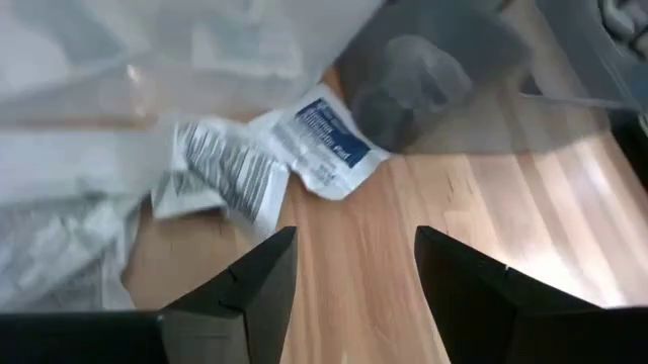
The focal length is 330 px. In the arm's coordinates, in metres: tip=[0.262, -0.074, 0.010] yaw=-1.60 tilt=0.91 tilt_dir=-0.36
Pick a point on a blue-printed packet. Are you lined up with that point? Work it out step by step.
Blue-printed packet: pixel (324, 136)
Going straight down, the gripper lands at: (331, 259)
Gap right in the image ≈ -0.005 m
Gap up in the image ≈ 0.056 m
Image right, in the arm's axes = (cos(yaw), sin(yaw)) = (cos(-1.60), sin(-1.60)) = (-0.029, -1.000)
Image up, in the arm's axes = (-sin(yaw), cos(yaw)) = (1.000, -0.029)
Move = gap right · image right + gap up · image up = -0.005 · (-0.029, -1.000) + 0.056 · (1.000, -0.029) = (0.056, 0.003) m
New position = tip + move = (0.262, -0.074) + (0.056, 0.003) = (0.318, -0.071) m
Distance to move = √(0.056² + 0.003²) = 0.056 m
Lined up (within 0.02 m)? 0.056 ≥ 0.02, so no
